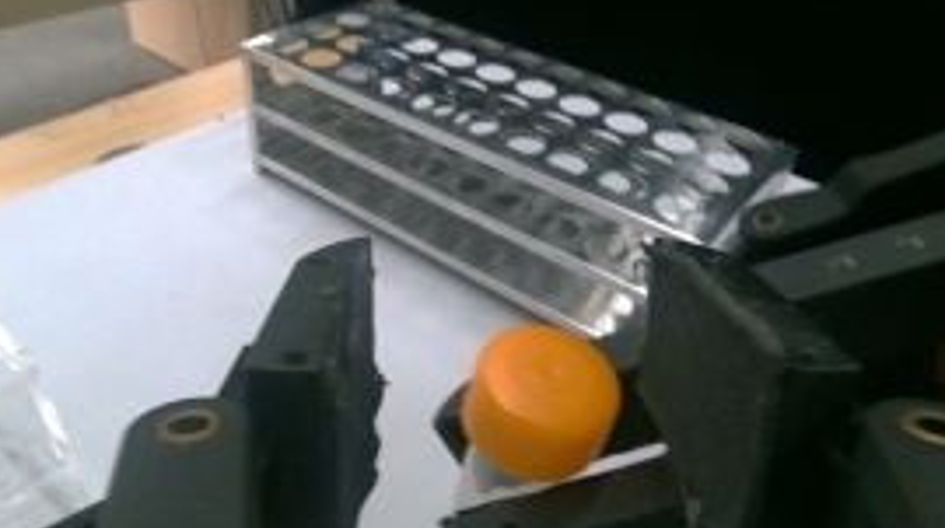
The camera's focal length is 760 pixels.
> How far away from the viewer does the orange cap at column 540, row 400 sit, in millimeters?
Somewhere near 119 millimeters.
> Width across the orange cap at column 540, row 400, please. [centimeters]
That'd be about 2.3 centimeters.
